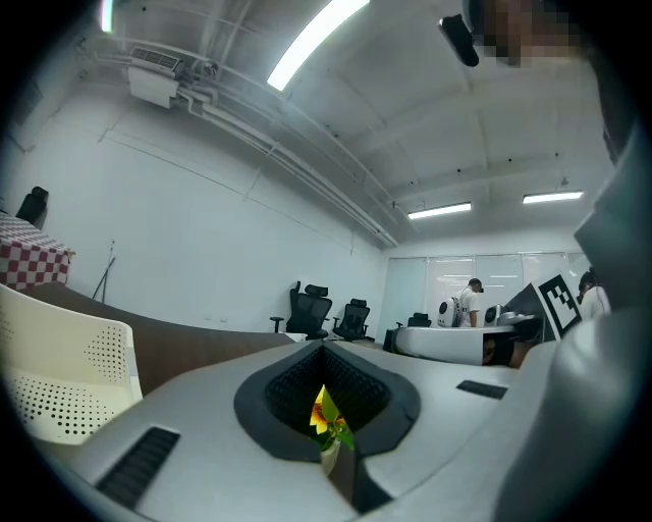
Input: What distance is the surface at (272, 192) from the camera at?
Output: 2.26m.
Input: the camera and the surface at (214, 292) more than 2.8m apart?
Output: No.
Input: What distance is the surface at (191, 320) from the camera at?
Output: 1.49m.
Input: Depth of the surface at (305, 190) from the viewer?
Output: 2.66m.
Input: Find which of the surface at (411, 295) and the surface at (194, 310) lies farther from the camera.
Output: The surface at (411, 295).
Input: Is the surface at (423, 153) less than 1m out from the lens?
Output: No.
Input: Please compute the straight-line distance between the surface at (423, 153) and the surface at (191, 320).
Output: 4.44m.
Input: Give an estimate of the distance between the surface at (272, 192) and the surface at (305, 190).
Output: 0.65m.
